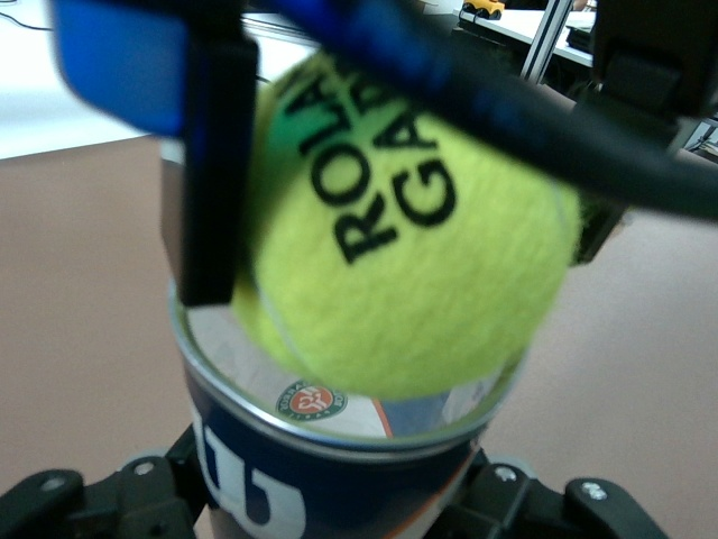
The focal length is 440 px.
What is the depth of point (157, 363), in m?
0.305
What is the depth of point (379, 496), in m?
0.087
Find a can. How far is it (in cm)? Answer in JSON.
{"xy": [305, 460], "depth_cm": 8.2}
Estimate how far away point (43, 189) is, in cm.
42.7
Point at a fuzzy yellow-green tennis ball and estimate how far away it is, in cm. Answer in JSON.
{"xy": [407, 255], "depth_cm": 6.6}
